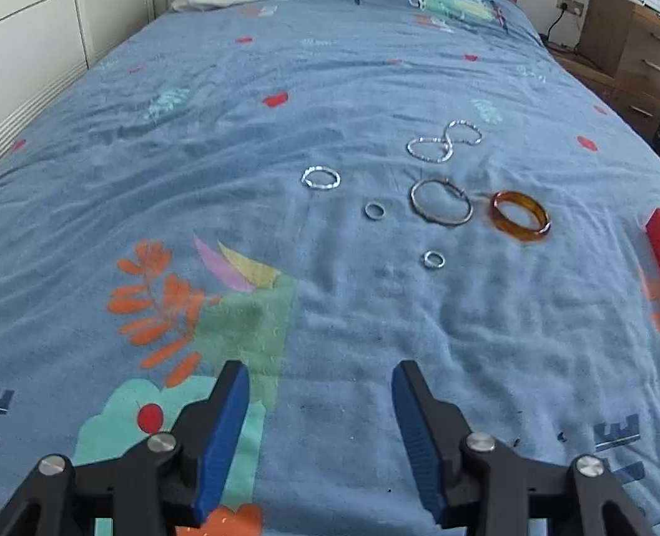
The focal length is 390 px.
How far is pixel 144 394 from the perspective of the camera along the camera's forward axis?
0.255m

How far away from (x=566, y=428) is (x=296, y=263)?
27.0 centimetres

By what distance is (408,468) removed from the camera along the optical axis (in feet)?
0.759

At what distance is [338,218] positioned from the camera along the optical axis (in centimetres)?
37.3

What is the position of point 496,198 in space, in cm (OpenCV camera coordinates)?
(18.7, -7.8, 39.8)

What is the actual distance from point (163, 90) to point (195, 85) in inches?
2.31

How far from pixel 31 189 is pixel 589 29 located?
235.4 centimetres

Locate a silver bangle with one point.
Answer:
[443, 202]

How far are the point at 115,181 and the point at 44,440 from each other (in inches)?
12.03

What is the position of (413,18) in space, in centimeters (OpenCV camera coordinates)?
(27.4, -80.3, 102.6)

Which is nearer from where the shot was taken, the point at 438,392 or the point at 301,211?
the point at 438,392

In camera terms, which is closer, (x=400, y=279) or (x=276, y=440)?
(x=276, y=440)

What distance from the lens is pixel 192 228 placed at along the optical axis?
35.6 cm

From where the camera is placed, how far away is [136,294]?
12.16 inches

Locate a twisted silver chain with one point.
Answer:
(446, 141)

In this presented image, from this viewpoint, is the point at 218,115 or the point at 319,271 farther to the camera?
the point at 218,115

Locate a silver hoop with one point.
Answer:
(321, 178)

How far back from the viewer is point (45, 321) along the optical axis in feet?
0.930

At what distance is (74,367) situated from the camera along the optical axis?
260mm

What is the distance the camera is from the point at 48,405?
9.28 inches

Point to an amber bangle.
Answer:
[522, 225]
